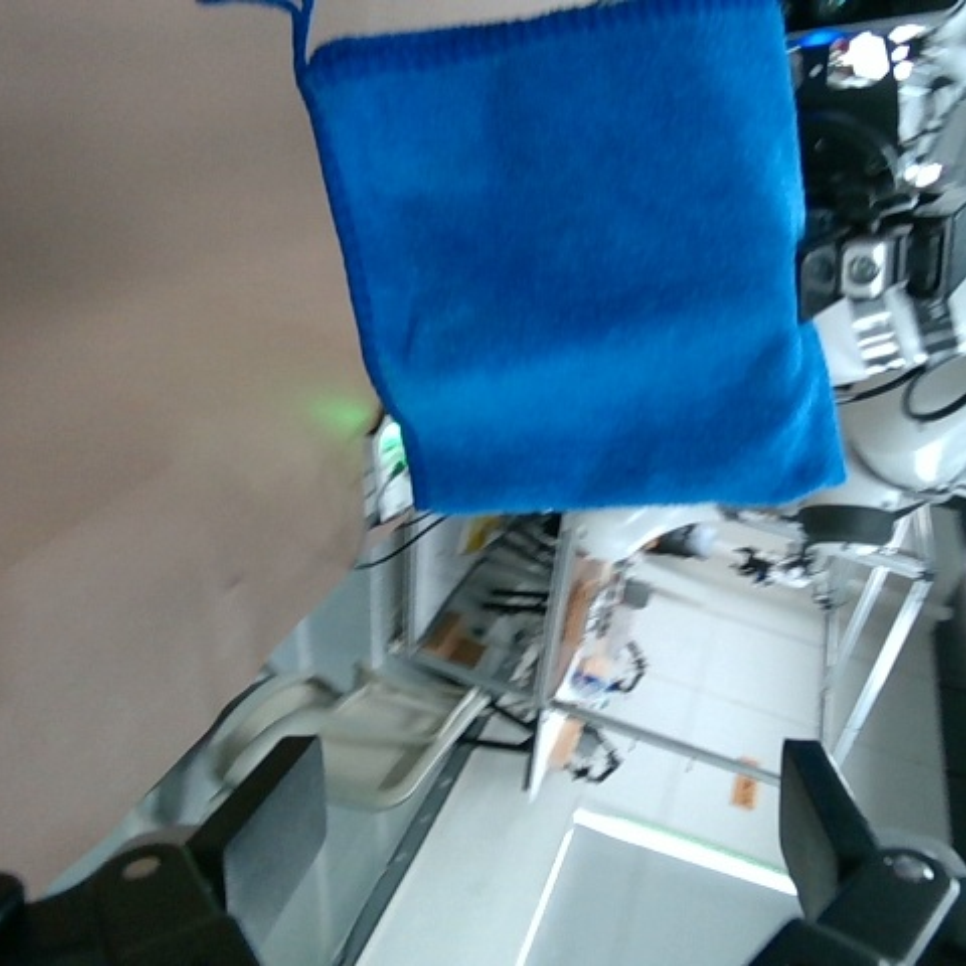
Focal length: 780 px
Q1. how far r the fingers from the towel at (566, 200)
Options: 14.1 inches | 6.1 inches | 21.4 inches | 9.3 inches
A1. 6.1 inches

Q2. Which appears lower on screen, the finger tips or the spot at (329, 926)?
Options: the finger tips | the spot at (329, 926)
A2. the spot at (329, 926)

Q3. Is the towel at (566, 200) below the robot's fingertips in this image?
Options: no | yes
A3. no

